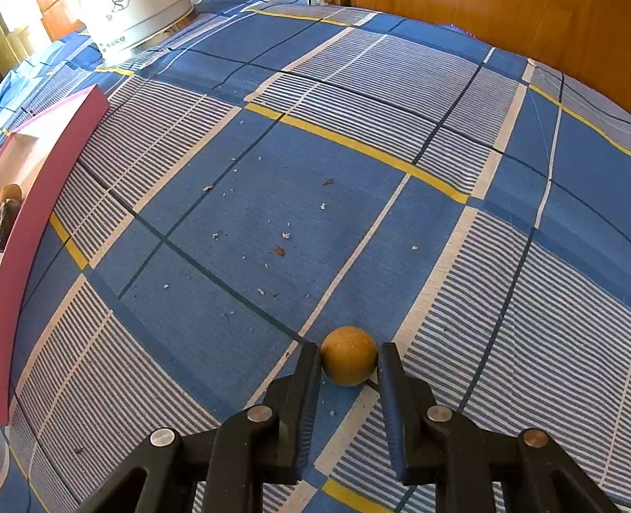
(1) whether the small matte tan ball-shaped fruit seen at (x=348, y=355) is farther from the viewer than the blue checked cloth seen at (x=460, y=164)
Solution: No.
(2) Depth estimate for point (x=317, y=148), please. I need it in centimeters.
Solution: Around 18.7cm.
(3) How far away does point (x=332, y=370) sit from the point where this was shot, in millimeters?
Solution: Around 118mm.
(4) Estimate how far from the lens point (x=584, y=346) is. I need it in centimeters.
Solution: Around 11.5cm.
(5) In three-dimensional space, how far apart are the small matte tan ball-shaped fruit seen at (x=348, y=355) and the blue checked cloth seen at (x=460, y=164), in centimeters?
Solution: Around 12.9cm.
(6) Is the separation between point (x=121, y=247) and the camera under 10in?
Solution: Yes.
